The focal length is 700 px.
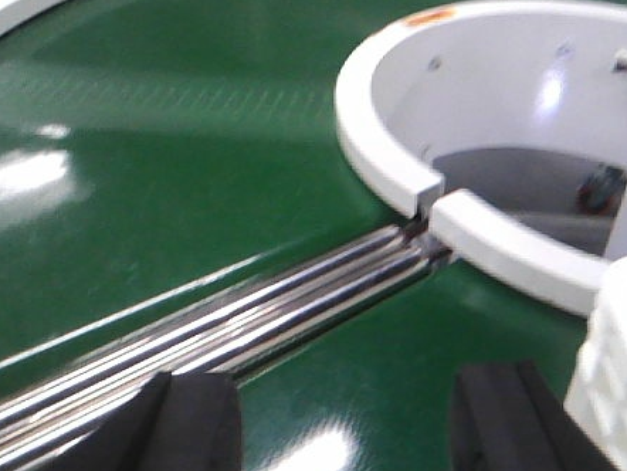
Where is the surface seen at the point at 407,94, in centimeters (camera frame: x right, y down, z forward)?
(12.5, -18.7, 92.1)

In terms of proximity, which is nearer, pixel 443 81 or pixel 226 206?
pixel 226 206

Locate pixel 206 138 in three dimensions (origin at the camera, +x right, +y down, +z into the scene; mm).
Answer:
(-117, -107, 773)

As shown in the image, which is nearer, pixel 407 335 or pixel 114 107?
pixel 407 335

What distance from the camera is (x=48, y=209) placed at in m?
0.675

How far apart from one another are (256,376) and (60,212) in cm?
27.9

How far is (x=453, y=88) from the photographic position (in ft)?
3.211

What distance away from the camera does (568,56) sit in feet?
3.242

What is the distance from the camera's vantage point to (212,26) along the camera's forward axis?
3.333 feet

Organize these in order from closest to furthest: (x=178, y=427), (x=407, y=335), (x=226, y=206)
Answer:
1. (x=178, y=427)
2. (x=407, y=335)
3. (x=226, y=206)

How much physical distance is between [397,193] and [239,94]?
0.976ft

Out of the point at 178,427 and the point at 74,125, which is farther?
the point at 74,125

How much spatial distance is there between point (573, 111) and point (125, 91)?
63.7 cm

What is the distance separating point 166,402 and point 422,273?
0.510 metres

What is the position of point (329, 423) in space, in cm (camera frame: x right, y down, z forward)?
(1.1, 12.9, 48.2)

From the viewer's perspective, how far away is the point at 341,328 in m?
0.553

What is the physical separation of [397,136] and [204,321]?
46.8cm

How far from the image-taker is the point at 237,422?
11.3cm

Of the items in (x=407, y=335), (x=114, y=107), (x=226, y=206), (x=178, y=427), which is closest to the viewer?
(x=178, y=427)

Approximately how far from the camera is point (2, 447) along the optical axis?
1.544ft

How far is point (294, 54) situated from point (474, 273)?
47.0cm

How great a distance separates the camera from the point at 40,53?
0.937 m

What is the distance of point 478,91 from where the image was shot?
1.001 meters
